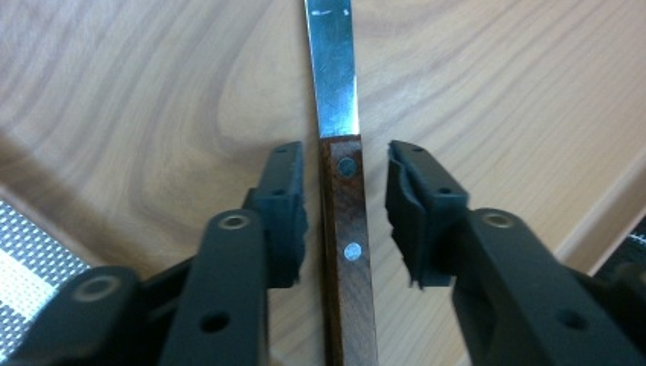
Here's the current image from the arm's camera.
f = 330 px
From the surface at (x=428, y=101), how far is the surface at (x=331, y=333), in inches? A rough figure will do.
4 inches
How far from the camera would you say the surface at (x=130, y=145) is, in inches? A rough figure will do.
4 inches
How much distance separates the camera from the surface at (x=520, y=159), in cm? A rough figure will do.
14 centimetres
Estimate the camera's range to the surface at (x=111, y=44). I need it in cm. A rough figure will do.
9 centimetres
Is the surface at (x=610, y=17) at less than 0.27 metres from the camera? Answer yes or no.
yes
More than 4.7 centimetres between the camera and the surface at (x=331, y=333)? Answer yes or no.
yes
